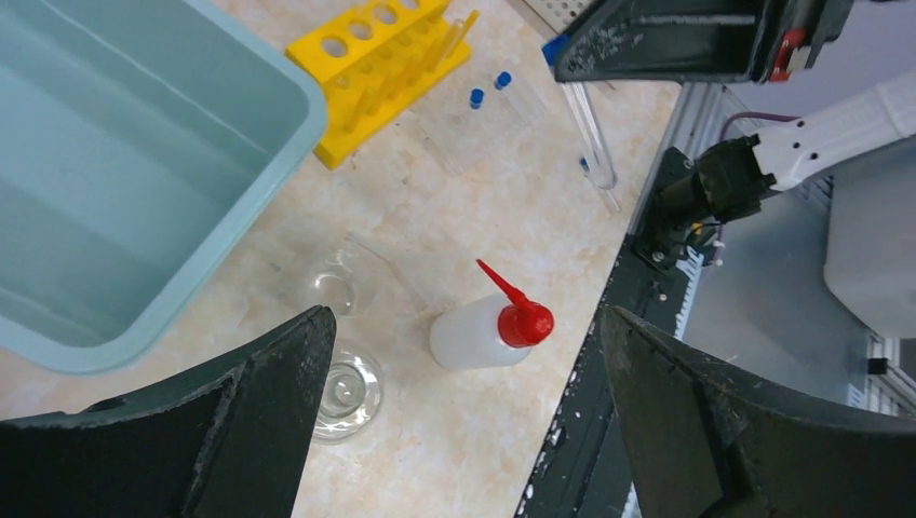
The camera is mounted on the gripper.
If you want to line up with the yellow holed rack @ (371, 51), is it a left or a right move?
=> left
If you want to line up with the teal bin @ (163, 118), is it a left or a right move?
=> left
If you want to line up with the squeeze bottle @ (485, 335), is it a left or a right move?
=> right
gripper pushed 20 inches where it points... still short of the teal bin @ (163, 118)? True or false?
=> false
How far to go forward till I'm level with the yellow holed rack @ (371, 51) (inches)? Number only.
=> 12.2
Is the gripper going to be short of the squeeze bottle @ (485, 335) even after moving 6 inches in the direction it points? True or false?
=> false
